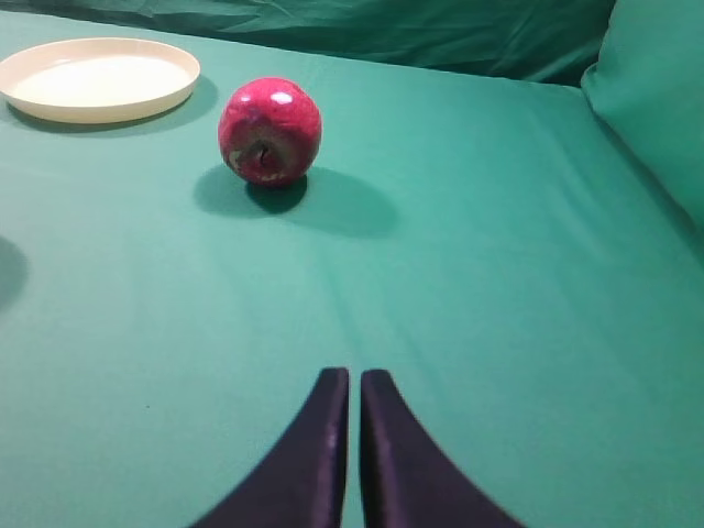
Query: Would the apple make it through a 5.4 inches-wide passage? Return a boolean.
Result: true
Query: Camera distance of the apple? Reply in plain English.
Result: From the lens, the apple is about 17.3 inches away.
